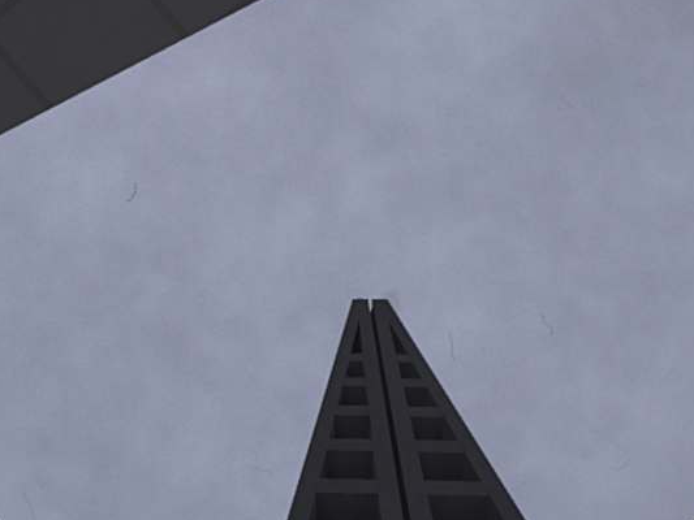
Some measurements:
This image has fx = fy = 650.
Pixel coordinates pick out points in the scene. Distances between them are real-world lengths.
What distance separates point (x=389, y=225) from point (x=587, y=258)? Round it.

7 centimetres

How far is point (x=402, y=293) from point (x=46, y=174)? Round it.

14 centimetres

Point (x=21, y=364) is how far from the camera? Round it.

23 centimetres

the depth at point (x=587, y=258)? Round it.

24 centimetres

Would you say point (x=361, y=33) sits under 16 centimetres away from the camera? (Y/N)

N

